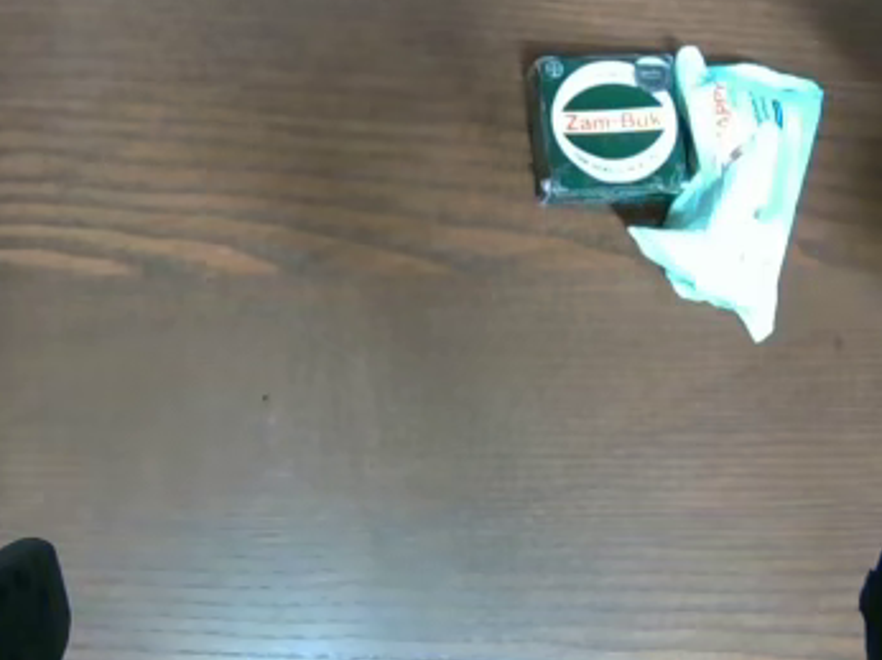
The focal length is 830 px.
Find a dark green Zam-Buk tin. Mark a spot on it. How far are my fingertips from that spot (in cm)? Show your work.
Where the fingertips would meet: at (449, 590), depth ≈ 9.5 cm
Dark green Zam-Buk tin: at (607, 128), depth ≈ 36.2 cm
Forward = object depth - fingertip depth = 36.2 - 9.5 = 26.7 cm
Right of the fingertips ≈ 6.6 cm
Down from the fingertips ≈ -10.8 cm
Distance = √(forward² + right² + down²) = √(26.7² + 6.6² + (-10.8)²) = 29.5 cm
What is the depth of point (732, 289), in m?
0.36
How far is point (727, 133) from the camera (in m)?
0.35
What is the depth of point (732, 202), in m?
0.34
